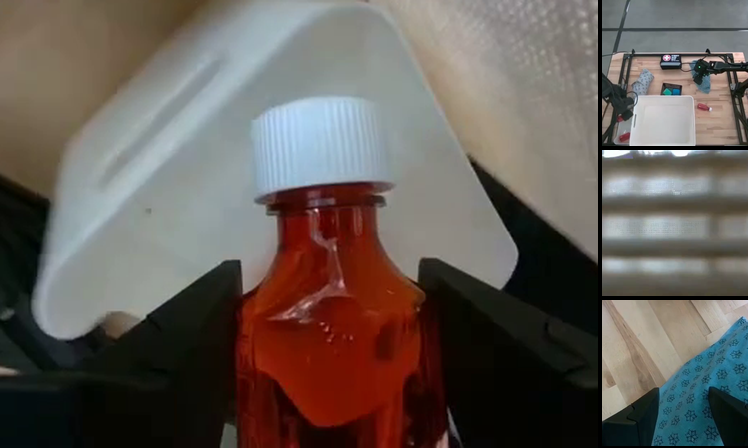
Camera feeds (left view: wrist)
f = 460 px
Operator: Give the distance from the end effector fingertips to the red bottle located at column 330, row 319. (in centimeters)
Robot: 3.0
